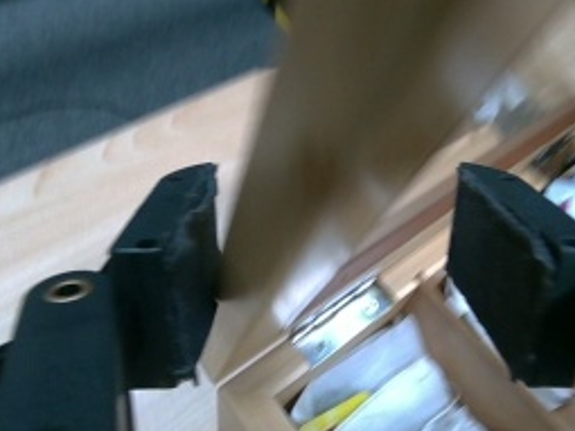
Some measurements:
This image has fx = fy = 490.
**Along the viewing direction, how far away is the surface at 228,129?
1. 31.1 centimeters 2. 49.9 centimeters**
1.

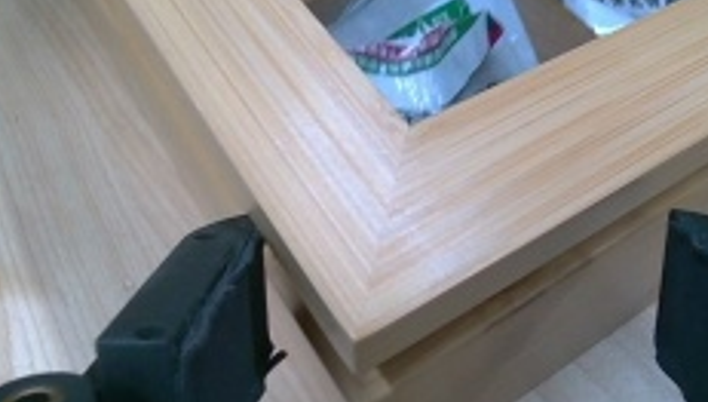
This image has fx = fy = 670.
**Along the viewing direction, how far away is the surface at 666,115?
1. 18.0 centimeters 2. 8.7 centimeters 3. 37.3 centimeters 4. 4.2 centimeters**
2.

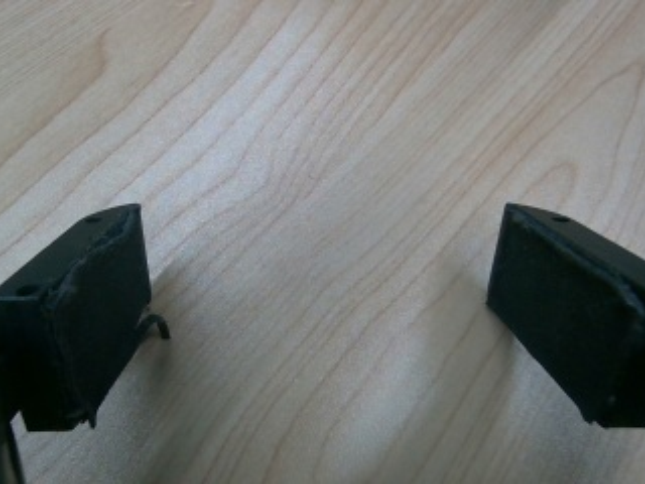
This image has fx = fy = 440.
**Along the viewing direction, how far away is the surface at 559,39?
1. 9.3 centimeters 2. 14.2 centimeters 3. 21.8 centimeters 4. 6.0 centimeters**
2.

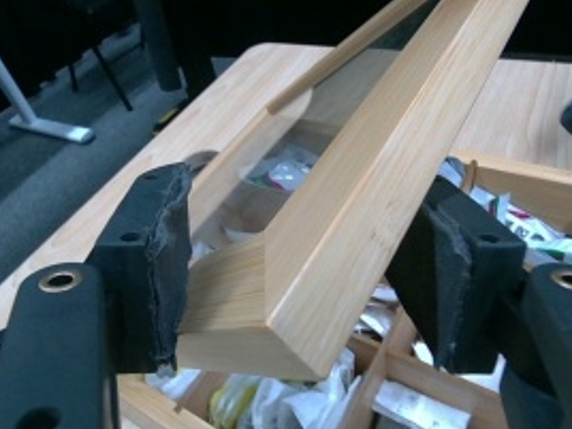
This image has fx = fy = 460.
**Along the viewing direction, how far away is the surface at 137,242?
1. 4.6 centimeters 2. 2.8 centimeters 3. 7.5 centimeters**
3.

